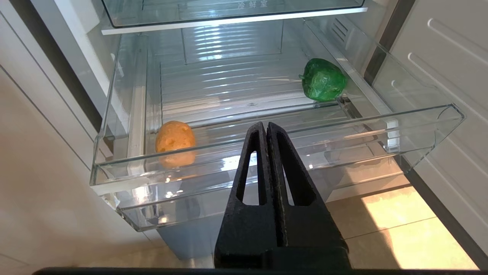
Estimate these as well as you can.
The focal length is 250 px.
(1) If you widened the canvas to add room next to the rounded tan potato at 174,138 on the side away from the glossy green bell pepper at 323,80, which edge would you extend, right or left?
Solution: left
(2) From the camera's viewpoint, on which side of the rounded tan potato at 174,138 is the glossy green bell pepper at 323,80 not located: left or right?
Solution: left
